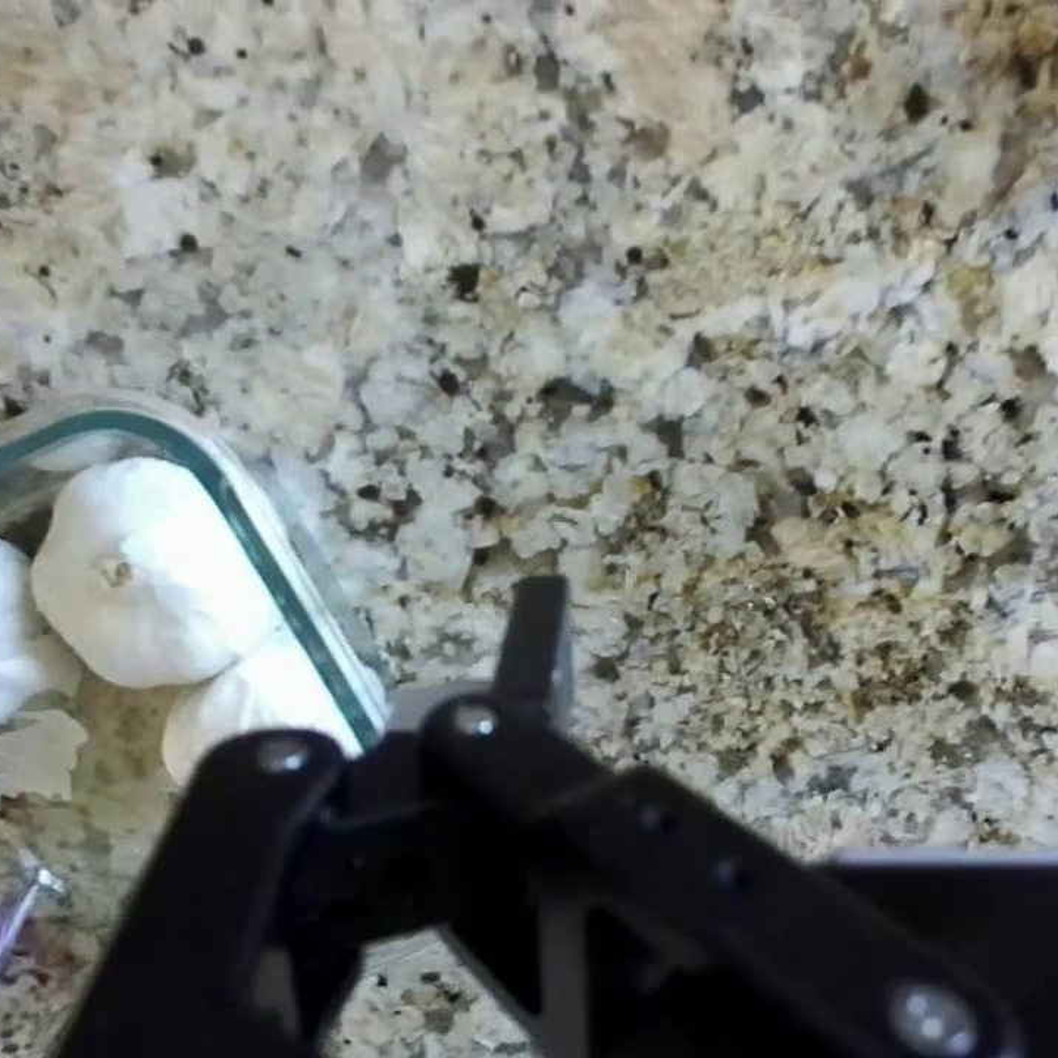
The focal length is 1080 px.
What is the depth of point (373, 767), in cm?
11.6
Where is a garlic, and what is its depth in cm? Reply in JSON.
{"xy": [153, 597], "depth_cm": 26.6}
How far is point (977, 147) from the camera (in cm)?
28.6
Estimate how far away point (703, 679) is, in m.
0.33
